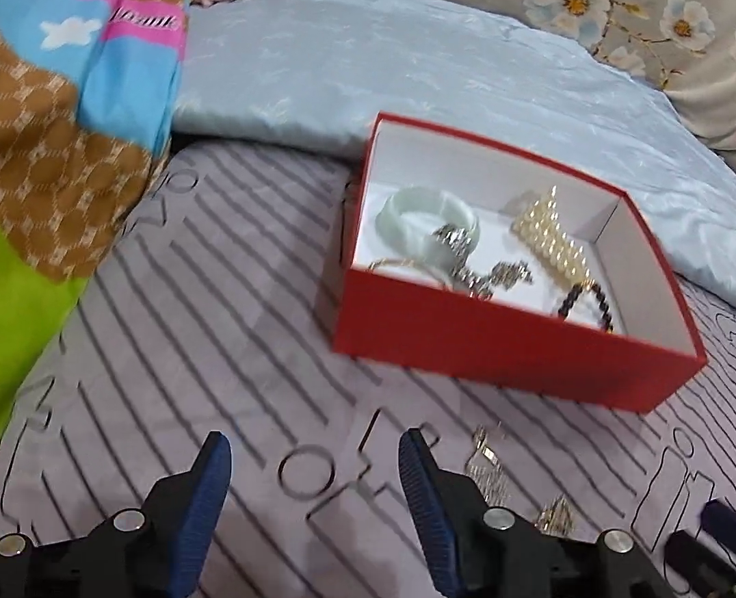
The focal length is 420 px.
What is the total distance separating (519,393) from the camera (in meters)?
0.232

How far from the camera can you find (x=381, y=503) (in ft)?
0.579

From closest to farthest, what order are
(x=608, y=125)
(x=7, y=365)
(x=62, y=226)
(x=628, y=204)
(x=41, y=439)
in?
(x=41, y=439)
(x=7, y=365)
(x=62, y=226)
(x=628, y=204)
(x=608, y=125)

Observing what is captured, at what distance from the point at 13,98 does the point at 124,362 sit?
232 millimetres

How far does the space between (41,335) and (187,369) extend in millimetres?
129

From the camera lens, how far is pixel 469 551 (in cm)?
7.0

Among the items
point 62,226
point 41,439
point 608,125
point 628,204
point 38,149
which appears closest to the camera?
point 41,439

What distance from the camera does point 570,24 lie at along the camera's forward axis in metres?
0.821

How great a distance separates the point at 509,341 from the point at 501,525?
0.135 metres

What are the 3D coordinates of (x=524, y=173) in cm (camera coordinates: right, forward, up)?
(13.2, 32.4, 10.5)

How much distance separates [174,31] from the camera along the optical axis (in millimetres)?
366

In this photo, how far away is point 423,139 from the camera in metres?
0.314

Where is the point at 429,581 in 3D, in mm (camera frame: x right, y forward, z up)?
(32, 156, -124)

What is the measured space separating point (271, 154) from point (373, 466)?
0.265m

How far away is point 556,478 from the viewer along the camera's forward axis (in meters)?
0.201

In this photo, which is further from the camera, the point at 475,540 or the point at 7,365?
the point at 7,365

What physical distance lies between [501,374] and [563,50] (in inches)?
38.01

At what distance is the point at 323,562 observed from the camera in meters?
0.153

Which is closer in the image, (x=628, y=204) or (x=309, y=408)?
(x=309, y=408)

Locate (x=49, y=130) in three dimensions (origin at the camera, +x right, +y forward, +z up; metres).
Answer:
(-0.244, 0.244, 0.142)

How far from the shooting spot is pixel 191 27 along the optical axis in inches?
19.01

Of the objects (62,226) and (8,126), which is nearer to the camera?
(8,126)

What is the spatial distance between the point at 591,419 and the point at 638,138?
23.32 inches
